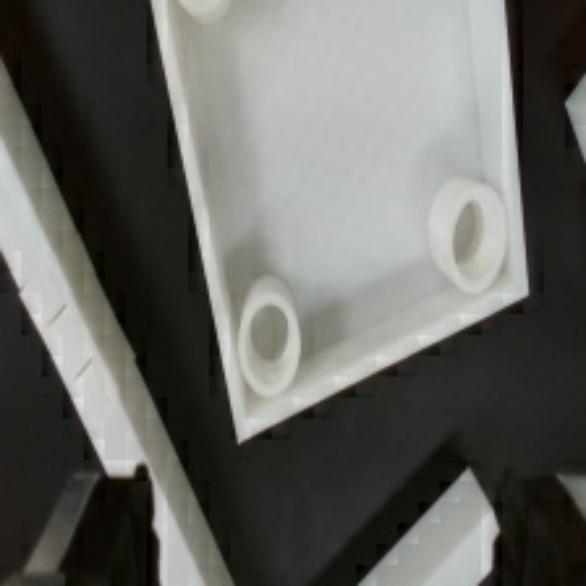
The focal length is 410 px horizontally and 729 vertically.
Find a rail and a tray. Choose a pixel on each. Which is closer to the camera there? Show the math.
Rail: at (79, 341), depth ≈ 20.8 cm
Tray: at (341, 158), depth ≈ 23.1 cm
Depths: 20.8 < 23.1
Closer to the camera: rail
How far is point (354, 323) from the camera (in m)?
0.244
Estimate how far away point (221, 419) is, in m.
0.247
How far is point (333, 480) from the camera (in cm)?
25.9
